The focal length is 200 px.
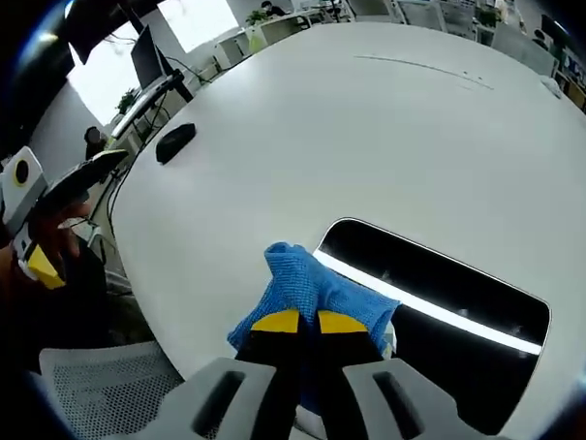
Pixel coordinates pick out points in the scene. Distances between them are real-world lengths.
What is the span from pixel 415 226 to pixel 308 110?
0.207 metres

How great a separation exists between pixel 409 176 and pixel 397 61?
31.9 cm

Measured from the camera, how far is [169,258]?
207 mm

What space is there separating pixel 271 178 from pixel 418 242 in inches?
6.01

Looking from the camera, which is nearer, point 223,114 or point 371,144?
point 371,144

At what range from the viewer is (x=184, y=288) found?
181 millimetres

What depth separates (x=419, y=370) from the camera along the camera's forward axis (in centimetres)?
8.6

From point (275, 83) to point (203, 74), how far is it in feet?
14.512

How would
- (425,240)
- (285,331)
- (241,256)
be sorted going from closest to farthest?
(285,331)
(425,240)
(241,256)

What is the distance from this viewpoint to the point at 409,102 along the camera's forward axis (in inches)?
8.13

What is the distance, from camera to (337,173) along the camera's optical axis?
185 millimetres

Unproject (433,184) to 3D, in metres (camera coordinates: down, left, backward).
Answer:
(-0.031, -0.124, -0.148)

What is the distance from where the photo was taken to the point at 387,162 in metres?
0.174

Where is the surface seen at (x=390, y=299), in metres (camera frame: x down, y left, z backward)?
(0.046, -0.056, -0.101)

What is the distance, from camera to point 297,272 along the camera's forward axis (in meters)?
0.106

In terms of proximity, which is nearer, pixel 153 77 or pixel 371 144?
pixel 371 144

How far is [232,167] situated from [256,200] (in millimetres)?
73

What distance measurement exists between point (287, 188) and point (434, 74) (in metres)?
0.351

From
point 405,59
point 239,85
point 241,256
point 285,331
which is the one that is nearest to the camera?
point 285,331

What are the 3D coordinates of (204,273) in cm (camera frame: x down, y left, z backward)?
(5.2, 8.6, -18.1)

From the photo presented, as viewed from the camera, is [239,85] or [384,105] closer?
[384,105]

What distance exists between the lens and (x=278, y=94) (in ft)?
1.017

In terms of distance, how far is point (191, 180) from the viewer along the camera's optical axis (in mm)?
265
